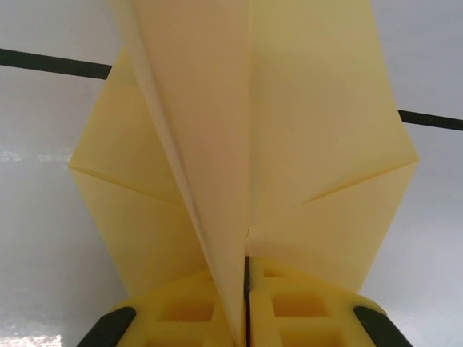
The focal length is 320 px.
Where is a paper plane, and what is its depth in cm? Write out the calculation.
Location: (252, 123)
Edges: (73, 153), (415, 153)
Apparent size = 415 − 73 = 342 px
Real size ≈ 10.5 cm
Depth = focal length × real size / apparent size = 320 × 10.5 / 342 = 9.8 cm
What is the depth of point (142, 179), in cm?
8.4
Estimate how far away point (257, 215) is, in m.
0.09
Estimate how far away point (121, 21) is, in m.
0.08
